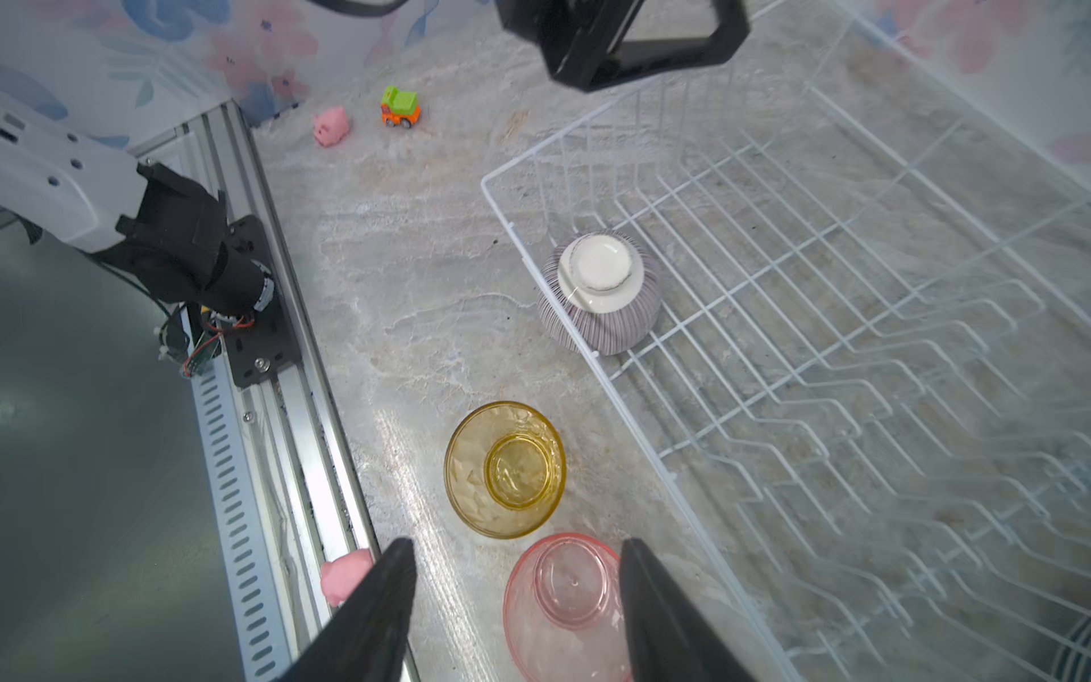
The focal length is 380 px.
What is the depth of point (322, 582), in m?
0.308
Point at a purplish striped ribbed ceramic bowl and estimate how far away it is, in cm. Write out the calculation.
Position in the image: (600, 273)
Opposite edges: (576, 235), (643, 336)
Apparent size = √((643 − 576)² + (336 − 235)²) = 121 px
Actual size ≈ 9.7 cm
Distance from the camera = focal length × actual size / apparent size = 380 × 9.7 / 121 = 30.5 cm
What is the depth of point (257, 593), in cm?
33.3
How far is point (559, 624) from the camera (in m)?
0.300
